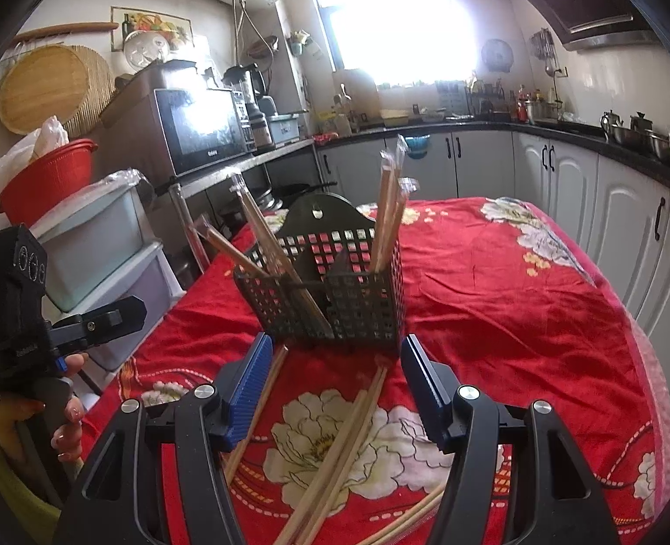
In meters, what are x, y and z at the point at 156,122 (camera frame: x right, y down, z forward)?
(-0.448, -0.376, 0.481)

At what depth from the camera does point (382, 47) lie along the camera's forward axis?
156.7 cm

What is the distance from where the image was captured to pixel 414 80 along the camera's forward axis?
1.63m

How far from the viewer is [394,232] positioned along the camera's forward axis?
0.19 meters

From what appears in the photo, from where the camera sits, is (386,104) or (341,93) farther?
(386,104)

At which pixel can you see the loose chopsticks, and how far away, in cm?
(339,458), 18.7 cm

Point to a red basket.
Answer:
(47,174)

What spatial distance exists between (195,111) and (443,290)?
78.4 cm

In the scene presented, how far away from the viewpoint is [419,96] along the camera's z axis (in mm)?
1666

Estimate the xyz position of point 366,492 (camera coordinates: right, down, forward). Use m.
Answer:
(0.024, 0.171, 0.155)

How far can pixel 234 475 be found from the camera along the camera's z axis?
18.1 centimetres

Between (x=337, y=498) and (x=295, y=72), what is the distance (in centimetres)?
216.9

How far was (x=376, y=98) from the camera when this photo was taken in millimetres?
1728

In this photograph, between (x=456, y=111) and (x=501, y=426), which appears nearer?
(x=501, y=426)

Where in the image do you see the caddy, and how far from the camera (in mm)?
(339,292), 254 mm

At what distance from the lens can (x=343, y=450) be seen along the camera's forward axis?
0.19m

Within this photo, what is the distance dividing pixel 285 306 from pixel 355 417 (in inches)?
5.55

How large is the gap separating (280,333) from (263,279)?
0.273 ft

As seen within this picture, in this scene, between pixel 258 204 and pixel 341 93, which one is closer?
pixel 258 204

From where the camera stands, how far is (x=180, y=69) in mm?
509

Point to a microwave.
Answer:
(199, 126)
